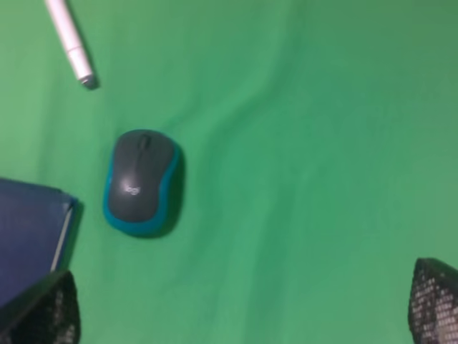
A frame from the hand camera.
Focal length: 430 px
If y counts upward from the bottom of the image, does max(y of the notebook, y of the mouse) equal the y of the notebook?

no

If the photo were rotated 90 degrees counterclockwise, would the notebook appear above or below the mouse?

below

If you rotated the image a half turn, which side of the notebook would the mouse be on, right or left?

left

